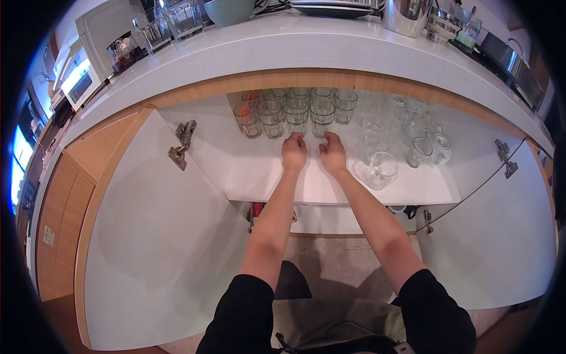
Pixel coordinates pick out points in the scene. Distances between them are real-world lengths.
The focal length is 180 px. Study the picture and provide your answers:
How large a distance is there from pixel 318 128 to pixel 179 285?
628 mm

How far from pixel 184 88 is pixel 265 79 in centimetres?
12.3

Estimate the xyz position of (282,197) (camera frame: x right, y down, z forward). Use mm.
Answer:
(-20, 46, 446)

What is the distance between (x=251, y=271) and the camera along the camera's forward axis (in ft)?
0.948

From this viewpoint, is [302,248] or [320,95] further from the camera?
[302,248]

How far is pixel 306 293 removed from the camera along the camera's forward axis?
524 millimetres

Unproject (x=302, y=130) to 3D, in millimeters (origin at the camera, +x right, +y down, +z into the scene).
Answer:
(44, -170, 625)

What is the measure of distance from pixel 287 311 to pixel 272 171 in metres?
0.447

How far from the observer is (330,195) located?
20.86 inches

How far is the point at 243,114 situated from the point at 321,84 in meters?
0.492

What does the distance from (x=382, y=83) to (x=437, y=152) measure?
0.540m

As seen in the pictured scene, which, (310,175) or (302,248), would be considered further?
(302,248)

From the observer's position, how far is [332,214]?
0.858 m

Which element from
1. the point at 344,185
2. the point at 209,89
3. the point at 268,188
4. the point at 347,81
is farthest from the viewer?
the point at 268,188

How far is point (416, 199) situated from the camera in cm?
47.8

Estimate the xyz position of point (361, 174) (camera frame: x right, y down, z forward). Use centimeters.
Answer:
(22.7, -1.1, 54.8)

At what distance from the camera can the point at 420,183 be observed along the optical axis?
0.508 m

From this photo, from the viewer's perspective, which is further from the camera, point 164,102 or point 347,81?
point 164,102

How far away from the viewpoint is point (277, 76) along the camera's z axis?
0.197 meters

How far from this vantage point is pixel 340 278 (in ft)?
2.580

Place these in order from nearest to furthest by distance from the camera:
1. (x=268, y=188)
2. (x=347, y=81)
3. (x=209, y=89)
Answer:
1. (x=347, y=81)
2. (x=209, y=89)
3. (x=268, y=188)

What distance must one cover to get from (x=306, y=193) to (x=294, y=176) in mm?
73

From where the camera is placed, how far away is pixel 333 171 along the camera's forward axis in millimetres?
500
